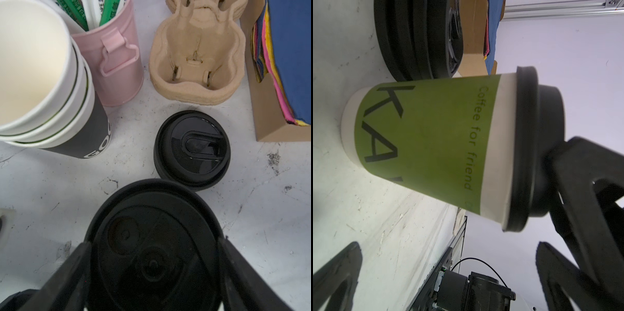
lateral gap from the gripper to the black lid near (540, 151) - 3.7 centimeters to the right
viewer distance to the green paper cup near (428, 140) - 8.7 centimeters
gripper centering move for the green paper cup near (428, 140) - 1.2 centimeters to the left / 5.4 centimeters up
